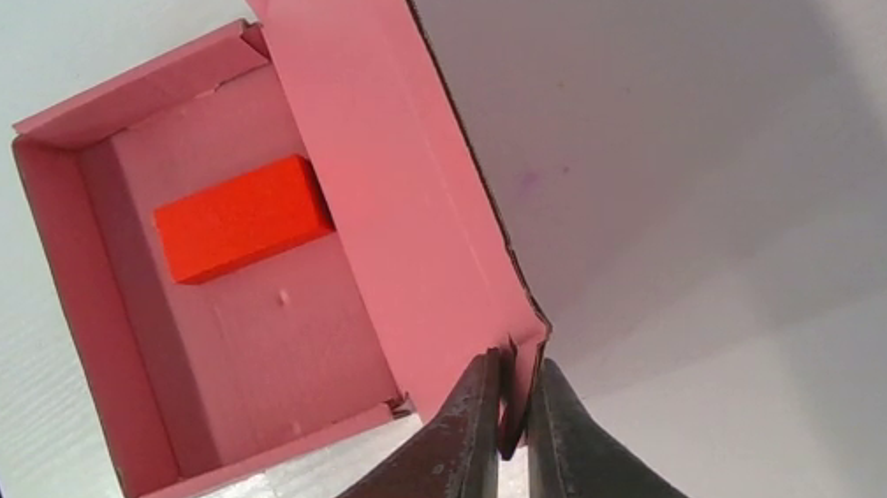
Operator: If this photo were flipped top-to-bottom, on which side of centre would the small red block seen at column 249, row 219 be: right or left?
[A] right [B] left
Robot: B
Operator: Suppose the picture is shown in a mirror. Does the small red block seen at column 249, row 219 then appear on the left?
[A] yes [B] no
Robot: B
